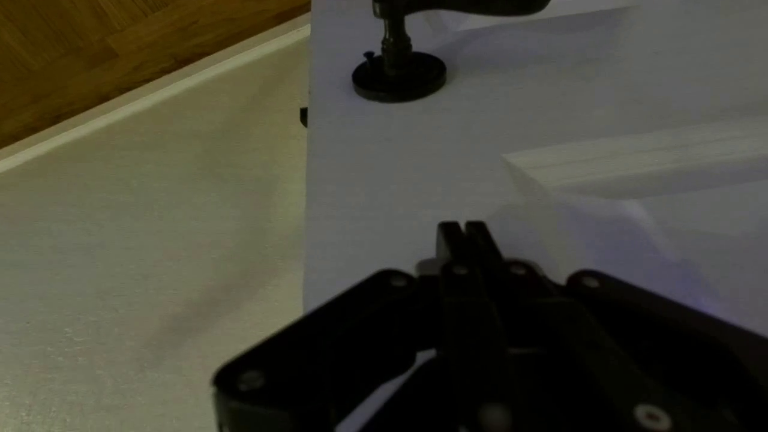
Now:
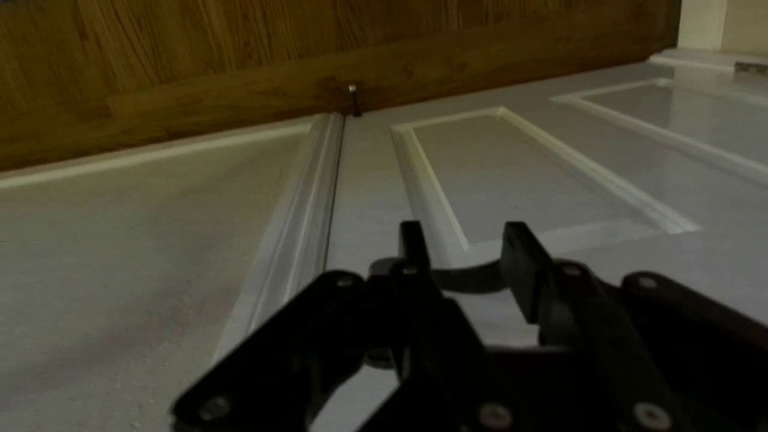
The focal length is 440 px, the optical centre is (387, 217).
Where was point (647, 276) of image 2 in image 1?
on the gripper
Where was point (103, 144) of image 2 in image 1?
[120, 85]
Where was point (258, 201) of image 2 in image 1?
[291, 135]
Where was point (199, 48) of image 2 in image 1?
out of view
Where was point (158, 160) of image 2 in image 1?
[178, 95]
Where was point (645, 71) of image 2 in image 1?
out of view
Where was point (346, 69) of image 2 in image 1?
out of view
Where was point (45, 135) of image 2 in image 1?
[65, 87]
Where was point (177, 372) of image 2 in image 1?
[285, 311]
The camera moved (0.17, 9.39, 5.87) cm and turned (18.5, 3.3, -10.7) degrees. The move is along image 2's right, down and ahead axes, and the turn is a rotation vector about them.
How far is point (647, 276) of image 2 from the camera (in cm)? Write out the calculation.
Same point in image 1: it moves with the camera, so can't triangulate
Estimated depth ≈ 12.5 cm
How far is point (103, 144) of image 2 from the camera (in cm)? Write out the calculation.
Same point in image 1: (120, 85)
Lens distortion: small
Corrected for the turn = (120, 85) rotated by (-18.5, -3.3, 10.7) degrees = (117, 180)
Disparity in y = 180 − 144 = 36 px
Pixels from centre = 180 − 217 = -37 px
Depth = (focal length × move down − pixels from centre × move ahead) / disparity = (440 × 9.39 − (-37) × 5.87) / 36 = (4131.6 − (-217.19)) / 36 = 4348.79 / 36 = 120.8 cm
